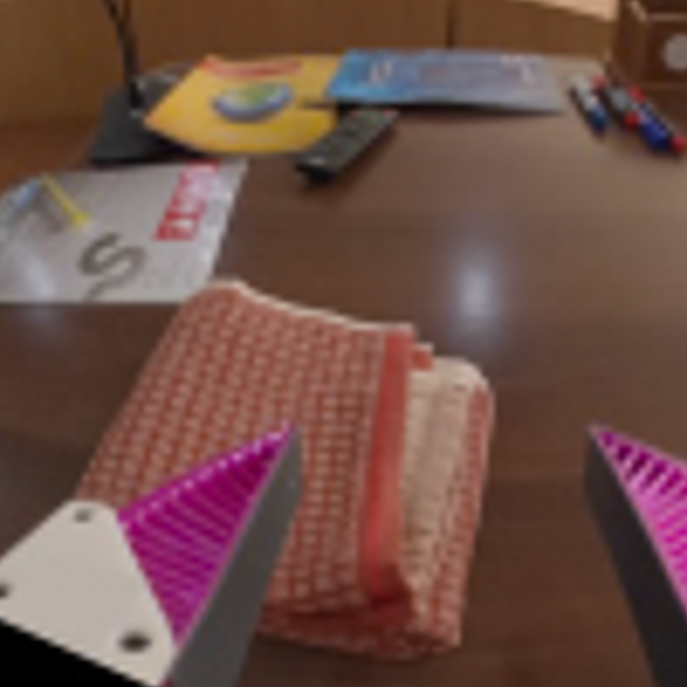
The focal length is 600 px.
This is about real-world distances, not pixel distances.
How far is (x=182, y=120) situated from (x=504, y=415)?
0.48 metres

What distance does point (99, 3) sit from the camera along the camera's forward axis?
243.7 centimetres

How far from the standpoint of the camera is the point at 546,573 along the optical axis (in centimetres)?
27.3

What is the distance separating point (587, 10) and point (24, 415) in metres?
1.75

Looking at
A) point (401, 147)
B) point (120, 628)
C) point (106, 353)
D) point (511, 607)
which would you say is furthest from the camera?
point (401, 147)

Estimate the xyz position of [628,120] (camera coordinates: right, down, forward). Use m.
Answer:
(0.312, -0.239, 0.576)

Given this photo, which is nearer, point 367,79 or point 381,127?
point 381,127

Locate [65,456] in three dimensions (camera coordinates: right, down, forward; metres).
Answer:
(-0.178, 0.080, 0.348)

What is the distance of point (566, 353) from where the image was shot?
373mm

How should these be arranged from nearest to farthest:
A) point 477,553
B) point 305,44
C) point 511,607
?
1. point 511,607
2. point 477,553
3. point 305,44

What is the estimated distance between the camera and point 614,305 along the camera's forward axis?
0.40 meters

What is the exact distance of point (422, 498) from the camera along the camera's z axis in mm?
271

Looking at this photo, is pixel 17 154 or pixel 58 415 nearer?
pixel 58 415

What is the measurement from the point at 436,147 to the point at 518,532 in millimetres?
412

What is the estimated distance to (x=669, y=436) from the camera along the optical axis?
1.037 ft

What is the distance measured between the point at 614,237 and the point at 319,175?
27.0 cm

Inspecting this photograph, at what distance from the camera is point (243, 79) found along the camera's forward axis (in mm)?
729

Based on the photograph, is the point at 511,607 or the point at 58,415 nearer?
the point at 511,607

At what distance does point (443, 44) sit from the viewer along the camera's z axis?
1868 mm

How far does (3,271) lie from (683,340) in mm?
557

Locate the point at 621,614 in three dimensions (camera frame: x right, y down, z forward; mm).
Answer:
(125, 140, 249)

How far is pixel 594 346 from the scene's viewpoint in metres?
0.37

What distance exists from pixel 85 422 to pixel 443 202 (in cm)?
34.3
